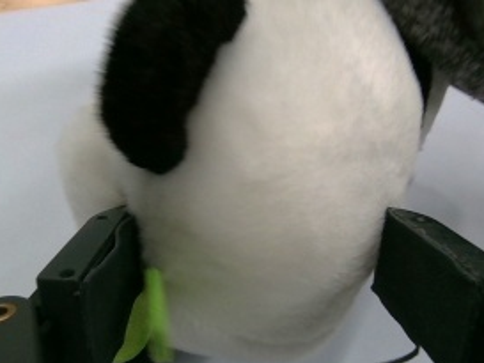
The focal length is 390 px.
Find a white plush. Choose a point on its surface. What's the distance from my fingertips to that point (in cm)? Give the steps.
Where the fingertips would meet: pixel (257, 238), depth ~ 11.4 cm
White plush: pixel (259, 218), depth ~ 10.4 cm
Forward = object depth - fingertip depth = 10.4 - 11.4 = -1.0 cm
Right of the fingertips ~ 0.0 cm
Down from the fingertips ~ -0.6 cm
Total distance = sqrt(forward**2 + right**2 + down**2) = sqrt((-1.0)**2 + 0.0**2 + (-0.6)**2) = 1.2 cm
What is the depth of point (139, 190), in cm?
9.5
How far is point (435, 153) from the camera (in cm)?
34.6
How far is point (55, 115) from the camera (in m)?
0.241
